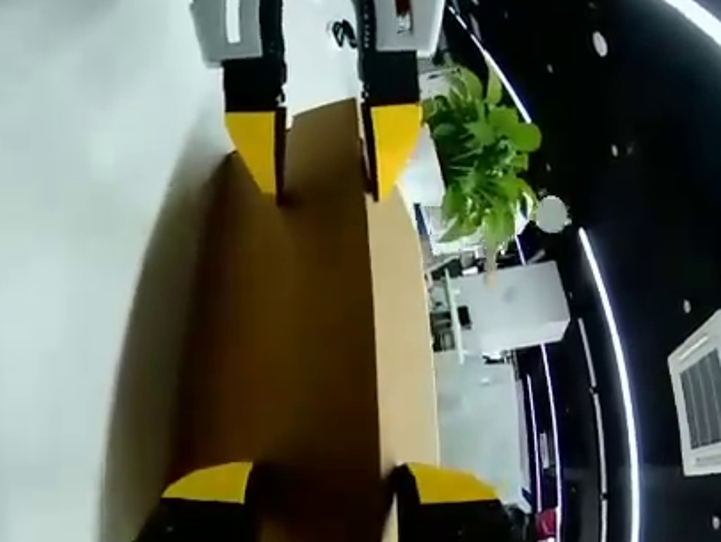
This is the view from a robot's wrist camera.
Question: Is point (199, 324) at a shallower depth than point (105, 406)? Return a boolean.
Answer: False

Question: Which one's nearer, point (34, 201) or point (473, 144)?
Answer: It looks like point (34, 201) is nearer.

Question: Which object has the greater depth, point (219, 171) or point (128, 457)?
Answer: The farther one is point (219, 171).

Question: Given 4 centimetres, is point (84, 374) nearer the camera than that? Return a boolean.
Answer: False

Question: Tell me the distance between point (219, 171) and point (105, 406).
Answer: 15 centimetres or so.

